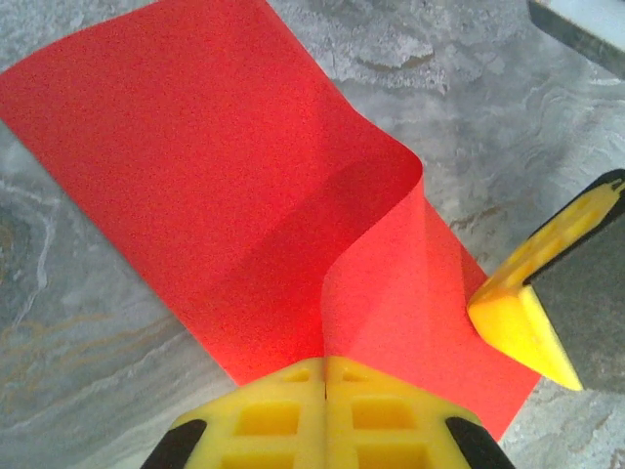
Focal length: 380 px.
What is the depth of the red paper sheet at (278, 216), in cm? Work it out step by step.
True span ≈ 16.9 cm
Endpoints: (106, 23), (434, 391)
Apparent span = √((434 - 106)² + (391 - 23)²) = 493 px
Depth = focal length × true span / apparent span = 380 × 16.9 / 493 = 13.0 cm
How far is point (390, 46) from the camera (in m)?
0.164
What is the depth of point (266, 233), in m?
0.129
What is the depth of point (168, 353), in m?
0.113
